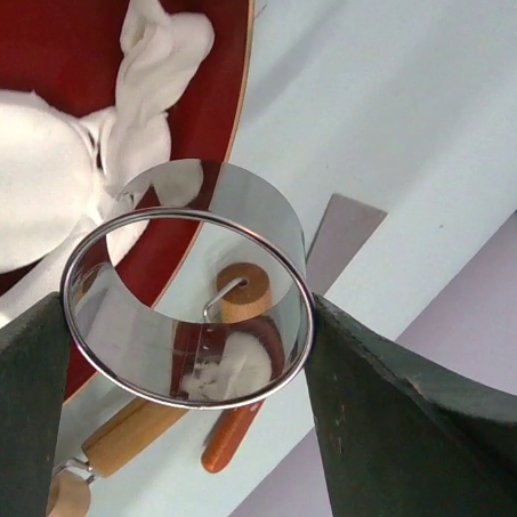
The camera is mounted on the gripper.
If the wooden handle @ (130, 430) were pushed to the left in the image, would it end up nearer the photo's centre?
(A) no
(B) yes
A

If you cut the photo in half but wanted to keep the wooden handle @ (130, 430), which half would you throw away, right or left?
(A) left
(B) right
B

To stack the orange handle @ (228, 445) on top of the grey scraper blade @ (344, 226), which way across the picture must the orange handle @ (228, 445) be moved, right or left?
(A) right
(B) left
A

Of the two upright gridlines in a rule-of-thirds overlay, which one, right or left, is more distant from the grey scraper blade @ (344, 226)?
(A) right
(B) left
B

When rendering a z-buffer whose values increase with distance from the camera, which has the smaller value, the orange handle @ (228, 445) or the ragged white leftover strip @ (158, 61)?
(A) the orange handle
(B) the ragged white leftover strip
B

